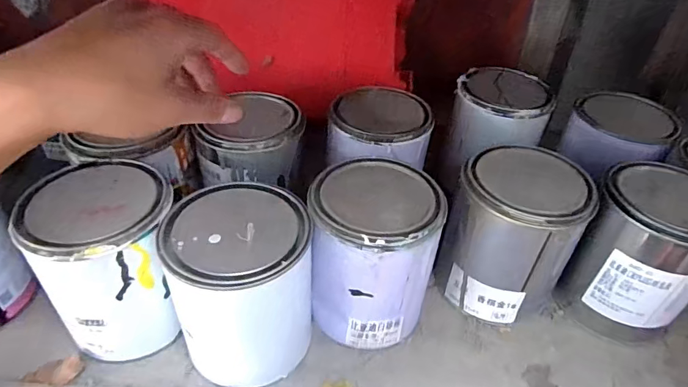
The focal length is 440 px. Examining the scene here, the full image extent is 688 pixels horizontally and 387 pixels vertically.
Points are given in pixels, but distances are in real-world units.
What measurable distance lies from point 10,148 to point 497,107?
415 mm

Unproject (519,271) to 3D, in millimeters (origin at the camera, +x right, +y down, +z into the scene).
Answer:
(146, 65, 370)

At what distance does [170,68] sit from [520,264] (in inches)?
11.74

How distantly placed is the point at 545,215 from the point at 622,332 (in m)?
0.174

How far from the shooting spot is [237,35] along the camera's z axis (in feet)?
1.724

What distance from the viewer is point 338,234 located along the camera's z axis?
0.314 metres

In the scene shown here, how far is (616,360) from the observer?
0.393 meters

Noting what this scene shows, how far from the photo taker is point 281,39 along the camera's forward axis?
539 millimetres

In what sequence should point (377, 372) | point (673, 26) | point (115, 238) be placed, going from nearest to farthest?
point (115, 238)
point (377, 372)
point (673, 26)

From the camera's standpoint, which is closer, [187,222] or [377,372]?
[187,222]

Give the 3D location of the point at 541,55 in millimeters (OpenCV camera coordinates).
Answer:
(299, -209, 671)

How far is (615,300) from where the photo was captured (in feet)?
1.239

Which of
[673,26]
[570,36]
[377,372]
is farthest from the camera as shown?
[570,36]

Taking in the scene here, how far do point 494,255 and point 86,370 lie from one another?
343mm

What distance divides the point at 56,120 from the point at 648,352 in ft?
1.586

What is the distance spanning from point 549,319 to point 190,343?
323mm

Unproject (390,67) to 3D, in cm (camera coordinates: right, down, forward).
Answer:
(5.6, -15.1, 53.0)

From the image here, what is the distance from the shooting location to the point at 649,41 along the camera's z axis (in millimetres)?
579

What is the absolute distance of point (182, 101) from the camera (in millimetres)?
262

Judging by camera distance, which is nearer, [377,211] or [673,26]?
[377,211]

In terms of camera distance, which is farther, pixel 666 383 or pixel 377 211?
pixel 666 383

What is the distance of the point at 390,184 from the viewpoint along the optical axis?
34.8 centimetres
